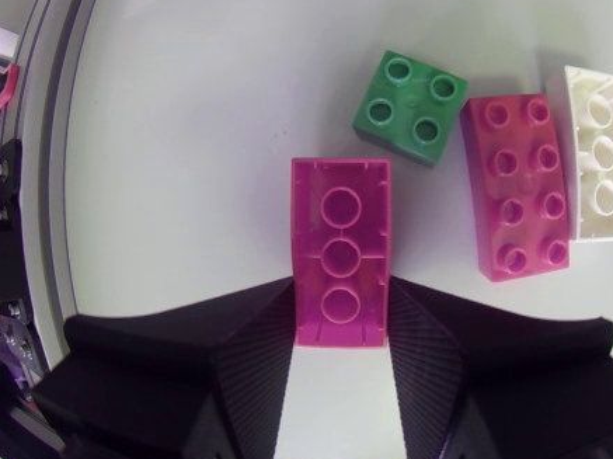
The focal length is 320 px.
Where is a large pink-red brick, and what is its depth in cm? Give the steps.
Location: (340, 244)
Edges: (291, 252), (390, 252)
Size in pixels = 390 - 291 = 99 px
Physical size ≈ 3.3 cm
Depth = focal length × physical size / size in pixels = 320 × 3.3 / 99 = 10.7 cm
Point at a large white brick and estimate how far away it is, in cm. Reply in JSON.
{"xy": [599, 153], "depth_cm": 8.8}
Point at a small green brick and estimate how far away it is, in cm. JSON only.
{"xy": [410, 107], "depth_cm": 10.2}
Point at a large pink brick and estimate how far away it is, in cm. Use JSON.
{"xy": [516, 185], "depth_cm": 9.4}
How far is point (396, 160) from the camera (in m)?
0.12
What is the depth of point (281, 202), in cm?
12.8
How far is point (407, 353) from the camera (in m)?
0.08
